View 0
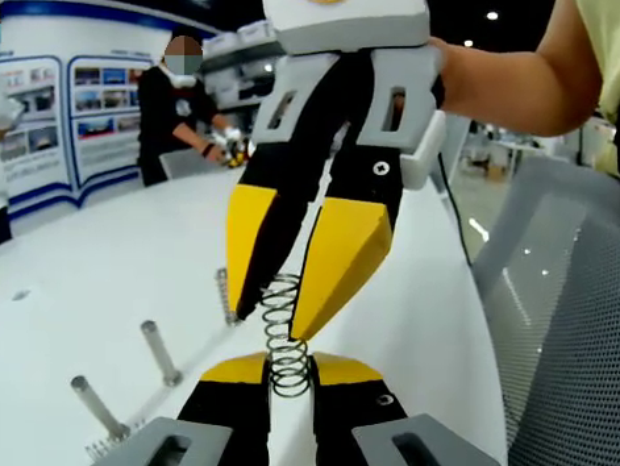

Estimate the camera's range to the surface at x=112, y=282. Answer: The surface at x=112, y=282 sits about 0.324 m away.
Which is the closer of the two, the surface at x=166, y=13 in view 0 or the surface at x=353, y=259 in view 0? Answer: The surface at x=353, y=259 in view 0 is closer to the camera.
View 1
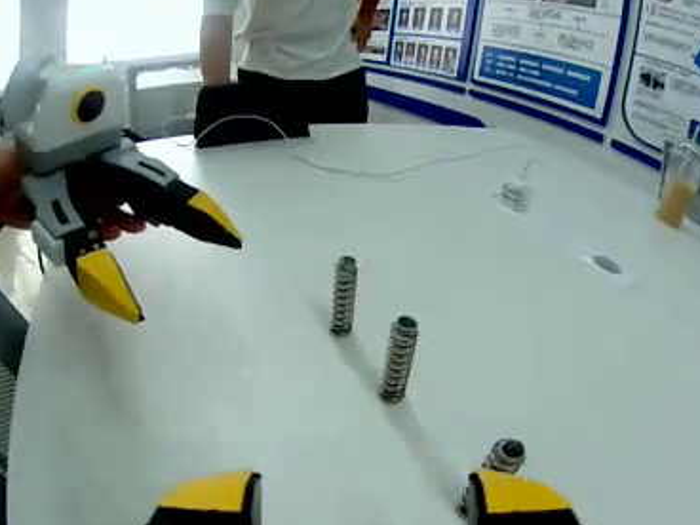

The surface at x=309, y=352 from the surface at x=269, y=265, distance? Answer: Just about 0.119 m.
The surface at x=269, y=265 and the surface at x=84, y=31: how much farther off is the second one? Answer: By about 2.787 m.
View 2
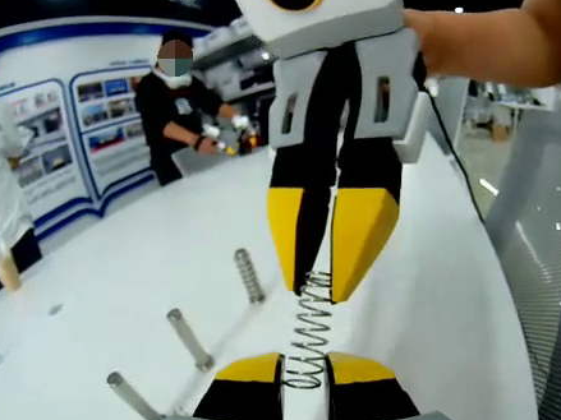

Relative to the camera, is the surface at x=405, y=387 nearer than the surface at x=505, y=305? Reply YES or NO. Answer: YES
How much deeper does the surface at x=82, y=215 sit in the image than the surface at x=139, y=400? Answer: Around 1.668 m, I think.
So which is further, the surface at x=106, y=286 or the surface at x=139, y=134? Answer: It would be the surface at x=139, y=134.
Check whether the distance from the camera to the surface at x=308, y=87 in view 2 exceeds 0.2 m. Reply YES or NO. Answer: NO
